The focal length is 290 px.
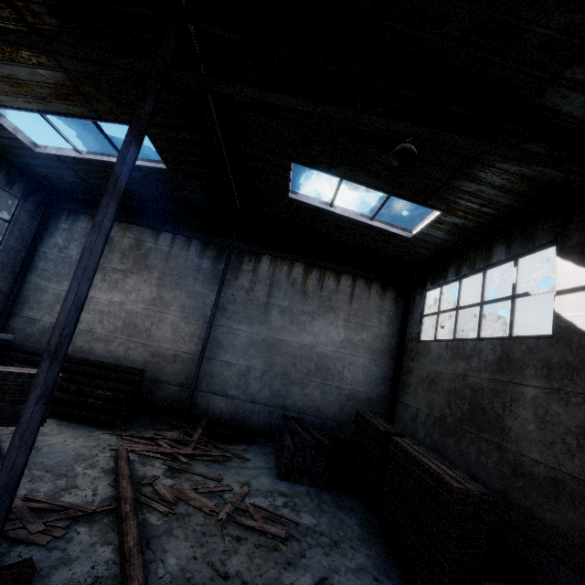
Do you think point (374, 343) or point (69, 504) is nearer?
point (69, 504)

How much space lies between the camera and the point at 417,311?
38.4 ft

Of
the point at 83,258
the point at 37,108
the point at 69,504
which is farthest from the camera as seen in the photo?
the point at 37,108

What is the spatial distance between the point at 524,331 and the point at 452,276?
28.9m

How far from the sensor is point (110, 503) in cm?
553

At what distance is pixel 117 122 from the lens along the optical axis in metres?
7.97

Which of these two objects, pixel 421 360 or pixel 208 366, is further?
pixel 208 366

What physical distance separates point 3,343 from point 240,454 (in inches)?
265

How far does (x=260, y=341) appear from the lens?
12.0 metres

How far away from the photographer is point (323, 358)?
1203cm

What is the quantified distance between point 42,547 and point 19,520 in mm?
686

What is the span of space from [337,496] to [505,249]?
7.86 m

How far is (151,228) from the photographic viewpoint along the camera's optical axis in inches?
497

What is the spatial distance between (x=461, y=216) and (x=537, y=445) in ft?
18.3

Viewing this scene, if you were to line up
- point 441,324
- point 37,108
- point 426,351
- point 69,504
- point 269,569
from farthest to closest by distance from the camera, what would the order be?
point 441,324 → point 426,351 → point 37,108 → point 69,504 → point 269,569

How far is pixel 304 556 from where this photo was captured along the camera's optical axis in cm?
527

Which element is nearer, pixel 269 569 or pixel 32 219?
pixel 269 569

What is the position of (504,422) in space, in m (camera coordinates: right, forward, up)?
(4.59, 6.35, -2.83)

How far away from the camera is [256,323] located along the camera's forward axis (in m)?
12.1

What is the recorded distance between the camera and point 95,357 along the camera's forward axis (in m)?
11.6

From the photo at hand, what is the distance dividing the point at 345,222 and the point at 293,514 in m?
8.65

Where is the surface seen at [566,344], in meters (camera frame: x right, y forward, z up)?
(5.03, 5.38, -0.95)

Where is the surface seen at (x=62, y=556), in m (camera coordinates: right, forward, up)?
(-3.27, 4.16, -3.75)
